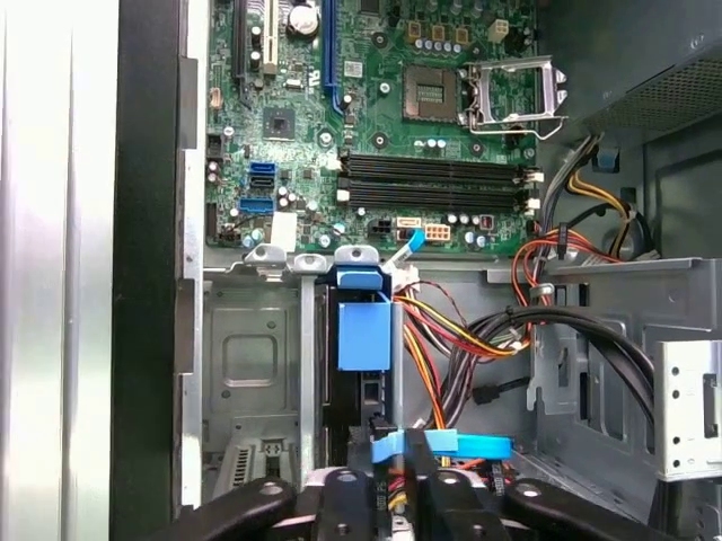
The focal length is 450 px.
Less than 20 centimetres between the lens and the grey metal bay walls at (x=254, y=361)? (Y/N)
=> N.
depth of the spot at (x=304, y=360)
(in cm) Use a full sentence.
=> Relative to the camera, the spot at (x=304, y=360) sits at a depth of 17.2 centimetres.
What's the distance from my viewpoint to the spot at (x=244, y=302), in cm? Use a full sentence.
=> The estimated depth of the spot at (x=244, y=302) from the camera is 31.7 centimetres.
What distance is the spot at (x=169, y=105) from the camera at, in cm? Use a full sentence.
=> In this image, the depth of the spot at (x=169, y=105) is roughly 14.7 centimetres.
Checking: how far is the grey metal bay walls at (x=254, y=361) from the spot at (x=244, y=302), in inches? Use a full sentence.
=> The distance separating the grey metal bay walls at (x=254, y=361) and the spot at (x=244, y=302) is roughly 1.7 inches.
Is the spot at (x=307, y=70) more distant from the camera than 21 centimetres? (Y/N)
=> Y.
